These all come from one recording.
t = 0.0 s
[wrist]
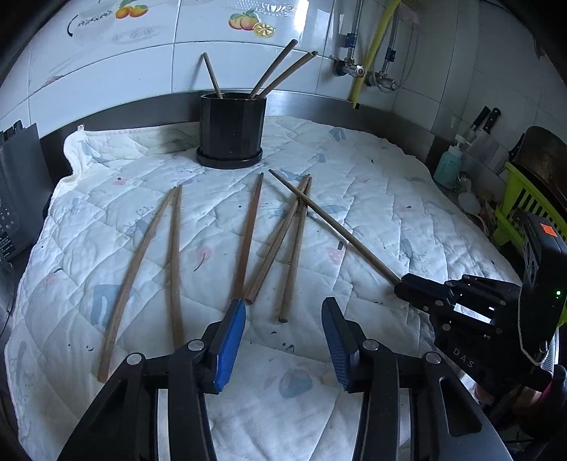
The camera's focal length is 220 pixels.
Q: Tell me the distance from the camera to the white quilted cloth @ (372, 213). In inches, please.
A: 10.9 in
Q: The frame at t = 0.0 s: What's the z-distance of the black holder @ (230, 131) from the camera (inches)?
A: 10.9 in
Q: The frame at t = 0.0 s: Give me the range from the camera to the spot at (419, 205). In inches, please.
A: 12.9 in
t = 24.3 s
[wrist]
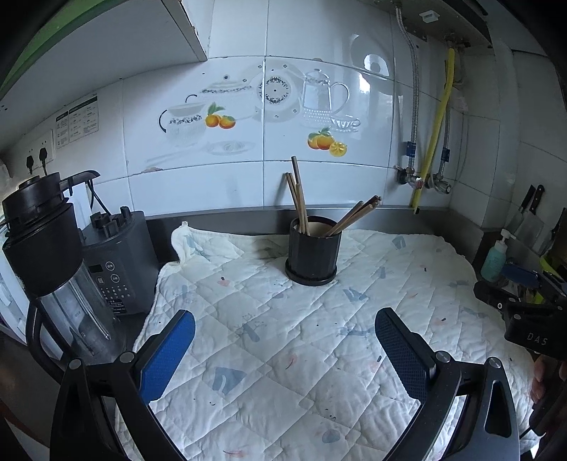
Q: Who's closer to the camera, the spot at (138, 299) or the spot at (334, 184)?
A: the spot at (138, 299)
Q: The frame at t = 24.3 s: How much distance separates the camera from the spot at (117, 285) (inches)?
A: 11.6 in
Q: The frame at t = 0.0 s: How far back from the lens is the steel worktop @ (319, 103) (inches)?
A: 17.0 in
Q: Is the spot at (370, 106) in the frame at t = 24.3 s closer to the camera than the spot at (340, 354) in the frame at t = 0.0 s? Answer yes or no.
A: no
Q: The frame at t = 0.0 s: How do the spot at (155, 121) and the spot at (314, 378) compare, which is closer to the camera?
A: the spot at (314, 378)
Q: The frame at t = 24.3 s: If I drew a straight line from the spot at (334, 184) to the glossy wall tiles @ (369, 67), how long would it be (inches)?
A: 13.0 in
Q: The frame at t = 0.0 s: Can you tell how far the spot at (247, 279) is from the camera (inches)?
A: 6.9 in
